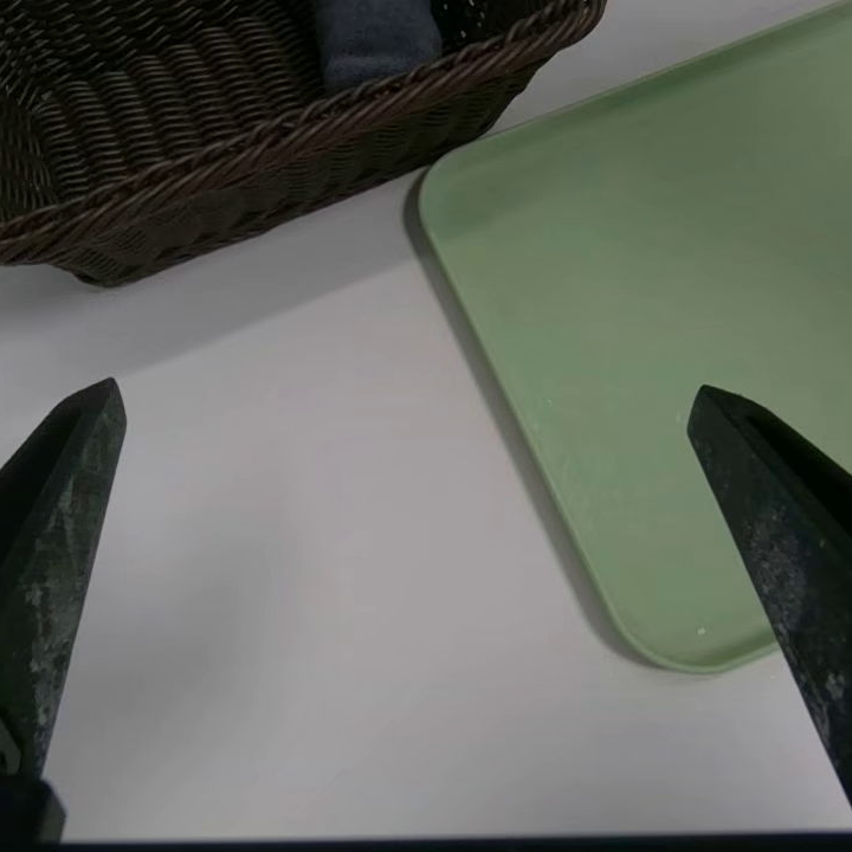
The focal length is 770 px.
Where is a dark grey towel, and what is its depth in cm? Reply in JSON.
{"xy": [378, 33], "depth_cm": 35.3}
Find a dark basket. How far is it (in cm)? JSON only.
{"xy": [114, 131], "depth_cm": 41.3}
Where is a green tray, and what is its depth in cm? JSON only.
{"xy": [714, 232], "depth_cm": 36.5}
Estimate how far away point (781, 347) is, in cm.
34.2
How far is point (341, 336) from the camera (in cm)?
37.2
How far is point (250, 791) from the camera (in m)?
0.310
